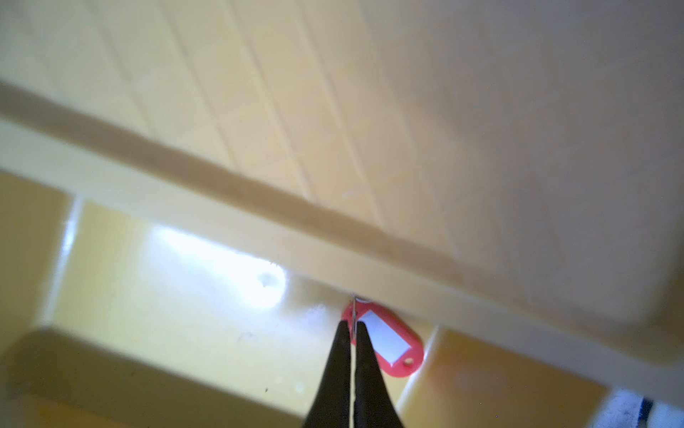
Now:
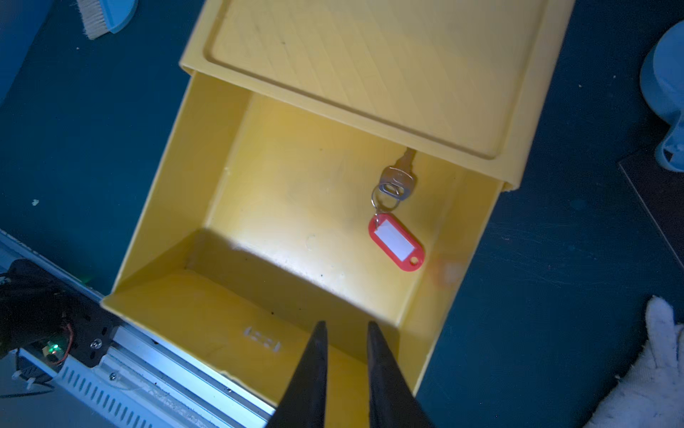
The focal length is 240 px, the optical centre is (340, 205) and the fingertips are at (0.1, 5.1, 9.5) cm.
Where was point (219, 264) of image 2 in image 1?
[82, 382]
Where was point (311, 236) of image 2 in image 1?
[246, 335]
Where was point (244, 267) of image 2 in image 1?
[132, 385]
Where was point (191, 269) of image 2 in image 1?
[28, 394]
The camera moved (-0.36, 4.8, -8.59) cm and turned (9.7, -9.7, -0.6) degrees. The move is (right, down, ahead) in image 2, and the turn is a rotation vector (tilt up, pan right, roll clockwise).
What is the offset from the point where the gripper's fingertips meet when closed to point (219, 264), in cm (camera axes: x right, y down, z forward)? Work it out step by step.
Match in image 1: (82, 382)
Lens distortion: small
Corrected for the turn = (82, 382) rotated by (-9.7, 9.7, 0.6) degrees = (128, 415)
Disparity in y = 415 - 264 = 151 px
Pixels from centre = 415 - 205 = 210 px
Depth = (focal length * move down - pixels from centre * move ahead) / disparity = (240 * 4.8 - 210 * (-8.59)) / 151 = (1152 - (-1803.9)) / 151 = 2955.9 / 151 = 19.6 cm
Right of the camera ~ -10.0 cm
Down from the camera ~ 4.5 cm
From the fingertips = (right, down, depth) - fingertips = (-10.0, 4.5, 19.6) - (0.1, 5.1, 9.5) = (-10.1, -0.6, 10.1) cm
If I closed now, would that point be between the fingertips? no
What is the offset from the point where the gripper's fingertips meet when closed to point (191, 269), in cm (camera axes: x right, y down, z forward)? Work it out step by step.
Match in image 1: (28, 394)
Lens distortion: small
Corrected for the turn = (28, 394) rotated by (-9.7, 9.7, 0.6) degrees = (83, 420)
Disparity in y = 420 - 269 = 151 px
Pixels from centre = 420 - 205 = 215 px
Depth = (focal length * move down - pixels from centre * move ahead) / disparity = (240 * 4.8 - 215 * (-8.59)) / 151 = (1152 - (-1846.85)) / 151 = 2998.85 / 151 = 19.9 cm
Right of the camera ~ -12.4 cm
Down from the camera ~ 5.0 cm
From the fingertips = (right, down, depth) - fingertips = (-12.4, 5.0, 19.9) - (0.1, 5.1, 9.5) = (-12.5, -0.1, 10.4) cm
If I closed now, would that point be between the fingertips? no
